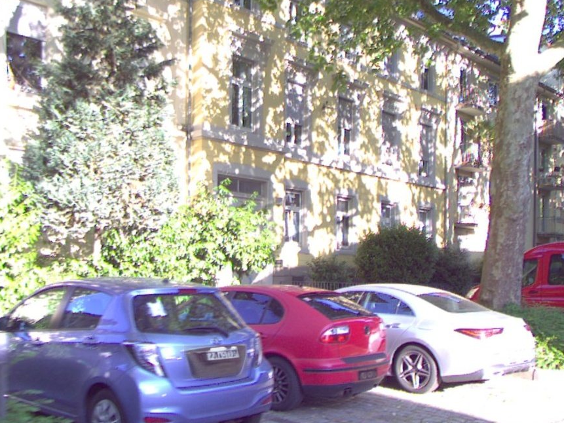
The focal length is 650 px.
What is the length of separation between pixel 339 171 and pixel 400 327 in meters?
17.6

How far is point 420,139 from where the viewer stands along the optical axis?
3114cm

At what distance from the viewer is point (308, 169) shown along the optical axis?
24961mm

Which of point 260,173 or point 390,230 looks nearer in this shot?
point 260,173

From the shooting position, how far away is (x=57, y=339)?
581 cm

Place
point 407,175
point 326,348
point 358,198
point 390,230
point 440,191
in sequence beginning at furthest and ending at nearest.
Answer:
point 440,191
point 407,175
point 358,198
point 390,230
point 326,348

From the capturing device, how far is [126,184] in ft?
45.6

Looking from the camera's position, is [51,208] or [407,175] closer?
[51,208]

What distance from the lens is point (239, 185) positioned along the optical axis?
23.3 meters

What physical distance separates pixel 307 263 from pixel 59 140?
1298 centimetres

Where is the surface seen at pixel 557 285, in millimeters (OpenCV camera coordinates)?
(6643, 1755, 16584)

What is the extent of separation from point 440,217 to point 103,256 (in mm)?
21073

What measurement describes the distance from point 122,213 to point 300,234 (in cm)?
1163

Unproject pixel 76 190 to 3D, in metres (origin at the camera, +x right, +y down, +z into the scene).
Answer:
(-4.22, -0.43, 13.08)

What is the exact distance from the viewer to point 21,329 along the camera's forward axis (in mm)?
6387

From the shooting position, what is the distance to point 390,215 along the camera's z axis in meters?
29.5

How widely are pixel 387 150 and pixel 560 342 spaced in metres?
19.2

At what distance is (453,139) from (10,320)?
29.5m

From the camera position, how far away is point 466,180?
34854mm

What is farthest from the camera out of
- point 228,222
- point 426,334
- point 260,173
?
point 260,173

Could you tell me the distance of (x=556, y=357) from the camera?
10.6 m

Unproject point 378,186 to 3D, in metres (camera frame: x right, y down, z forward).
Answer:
(4.05, -0.99, 28.48)

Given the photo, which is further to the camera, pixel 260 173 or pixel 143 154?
pixel 260 173
